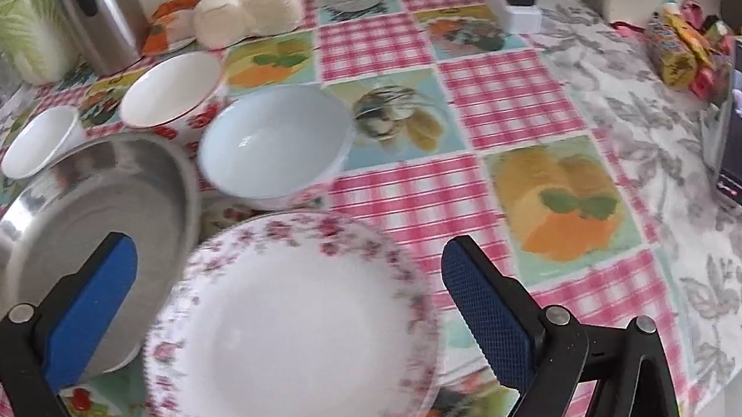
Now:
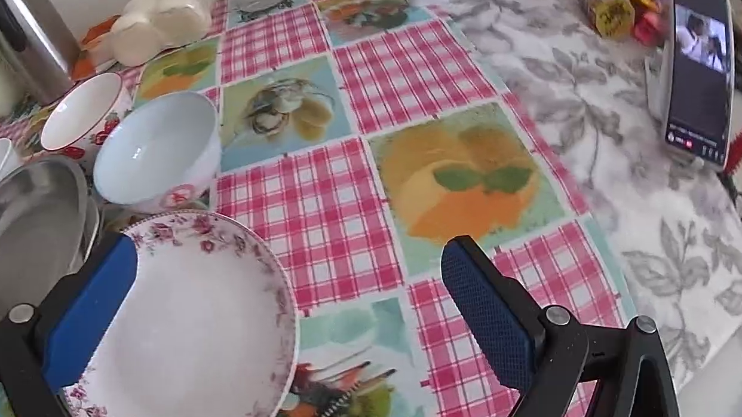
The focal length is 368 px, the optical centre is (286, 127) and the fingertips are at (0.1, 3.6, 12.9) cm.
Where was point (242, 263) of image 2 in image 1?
[369, 268]
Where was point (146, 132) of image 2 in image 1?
[254, 122]
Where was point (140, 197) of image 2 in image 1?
[264, 192]
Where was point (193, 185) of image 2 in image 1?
[325, 184]
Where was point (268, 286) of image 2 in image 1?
[401, 292]
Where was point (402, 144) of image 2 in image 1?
[513, 164]
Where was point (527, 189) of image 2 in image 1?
[613, 217]
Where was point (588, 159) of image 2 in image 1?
[659, 196]
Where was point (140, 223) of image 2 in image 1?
[256, 219]
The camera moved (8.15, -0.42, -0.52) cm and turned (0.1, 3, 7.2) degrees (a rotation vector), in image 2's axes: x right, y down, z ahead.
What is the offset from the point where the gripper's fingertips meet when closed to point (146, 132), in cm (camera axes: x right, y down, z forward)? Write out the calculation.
Match in image 1: (254, 122)
Lens distortion: too large to triangulate
Depth: about 31.1 cm
Right of the camera: about -12.5 cm
Down from the camera: about 0.5 cm
From the fingertips = (right, down, depth) - fingertips = (-12.5, 0.5, 31.1) - (0.1, 3.6, 12.9) = (-12.6, -3.1, 18.2) cm
Between the fingers? no
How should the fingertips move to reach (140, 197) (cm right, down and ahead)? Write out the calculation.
Match in image 1: (264, 192)
Lens distortion: too large to triangulate
Depth: about 27.2 cm
Right of the camera: about -11.6 cm
Down from the camera: about 5.5 cm
From the fingertips = (right, down, depth) - fingertips = (-11.6, 5.5, 27.2) - (0.1, 3.6, 12.9) = (-11.7, 1.9, 14.3) cm
Between the fingers? no
